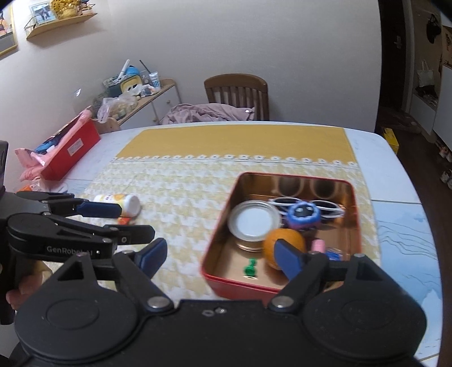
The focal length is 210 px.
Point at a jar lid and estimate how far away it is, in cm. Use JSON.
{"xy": [253, 222], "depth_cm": 30.3}
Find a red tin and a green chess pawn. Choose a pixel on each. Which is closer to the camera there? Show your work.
Red tin: pixel (226, 214), depth ≈ 29.7 cm
Green chess pawn: pixel (250, 268), depth ≈ 25.8 cm
Compare the depths: 25.8 < 29.7
Closer: green chess pawn
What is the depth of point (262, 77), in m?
1.07
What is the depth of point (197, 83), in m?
1.20
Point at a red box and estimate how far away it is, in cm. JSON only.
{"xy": [71, 150], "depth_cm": 66.0}
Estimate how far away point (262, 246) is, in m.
0.28
